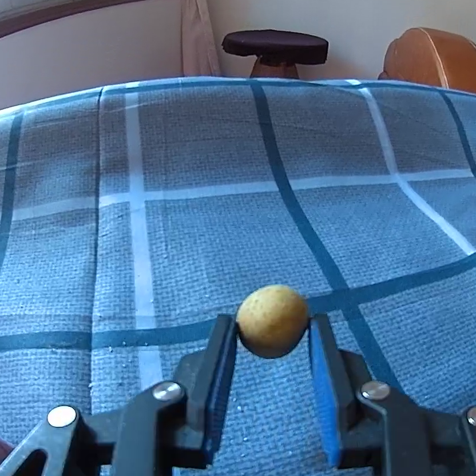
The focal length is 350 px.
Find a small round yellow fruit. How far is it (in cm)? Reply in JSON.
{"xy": [272, 321], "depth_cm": 11.2}
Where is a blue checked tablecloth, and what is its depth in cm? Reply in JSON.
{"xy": [179, 211], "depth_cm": 22.2}
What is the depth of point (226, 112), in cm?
26.4
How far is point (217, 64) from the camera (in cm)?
210.8
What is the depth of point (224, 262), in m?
0.196
